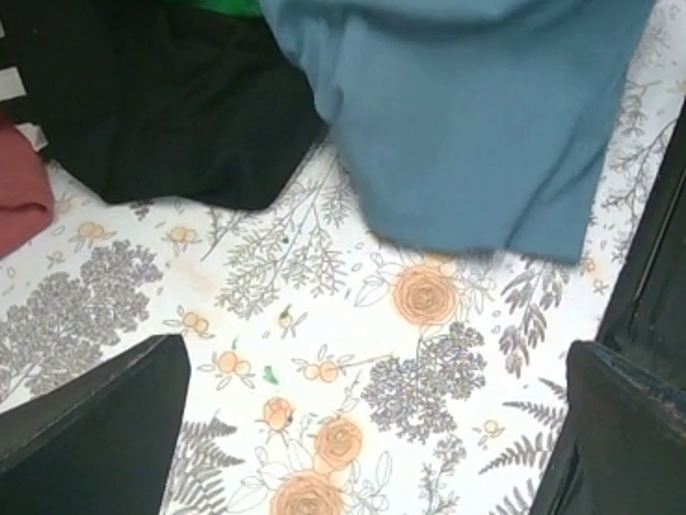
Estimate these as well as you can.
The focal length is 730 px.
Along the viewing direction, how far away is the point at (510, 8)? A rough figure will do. 43 cm
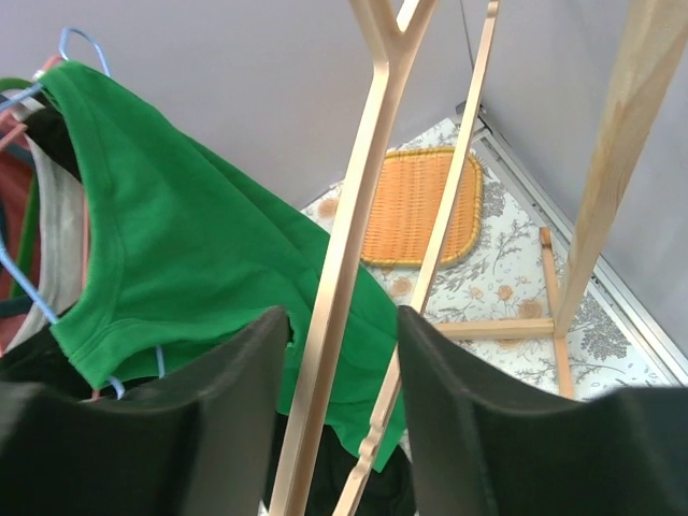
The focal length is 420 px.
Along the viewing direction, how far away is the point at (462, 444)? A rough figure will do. 7 cm
